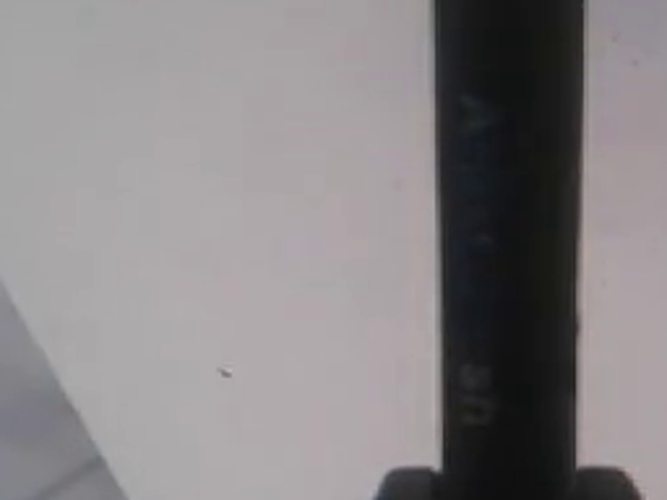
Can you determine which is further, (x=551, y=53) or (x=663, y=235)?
(x=663, y=235)

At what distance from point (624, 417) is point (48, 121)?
0.152 m

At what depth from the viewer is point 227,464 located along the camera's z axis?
1.009 ft

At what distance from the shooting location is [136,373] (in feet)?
1.046

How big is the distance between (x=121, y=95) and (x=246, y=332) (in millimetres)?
56

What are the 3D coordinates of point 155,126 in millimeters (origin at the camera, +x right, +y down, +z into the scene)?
(-37, -26, 272)

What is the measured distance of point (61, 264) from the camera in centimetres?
32.1

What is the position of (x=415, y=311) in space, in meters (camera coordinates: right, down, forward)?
(0.015, 0.012, 0.240)

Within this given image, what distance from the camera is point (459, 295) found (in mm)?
97

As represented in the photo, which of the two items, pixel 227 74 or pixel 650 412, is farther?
pixel 227 74

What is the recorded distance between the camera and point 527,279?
3.72 inches

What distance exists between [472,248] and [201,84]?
16.7 cm

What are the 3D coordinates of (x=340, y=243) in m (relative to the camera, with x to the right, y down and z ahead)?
(0.001, -0.001, 0.247)

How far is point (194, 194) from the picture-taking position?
0.894ft

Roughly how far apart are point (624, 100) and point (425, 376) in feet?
0.254

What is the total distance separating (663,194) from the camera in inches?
7.56

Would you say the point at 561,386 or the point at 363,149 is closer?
the point at 561,386

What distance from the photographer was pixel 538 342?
9.6 cm

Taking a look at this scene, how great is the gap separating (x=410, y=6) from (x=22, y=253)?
0.156m

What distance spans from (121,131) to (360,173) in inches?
2.69

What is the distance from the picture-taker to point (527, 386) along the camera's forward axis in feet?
0.316

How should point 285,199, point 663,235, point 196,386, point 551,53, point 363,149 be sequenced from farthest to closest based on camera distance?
point 196,386
point 285,199
point 363,149
point 663,235
point 551,53

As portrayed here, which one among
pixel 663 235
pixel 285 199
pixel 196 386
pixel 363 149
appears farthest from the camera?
pixel 196 386
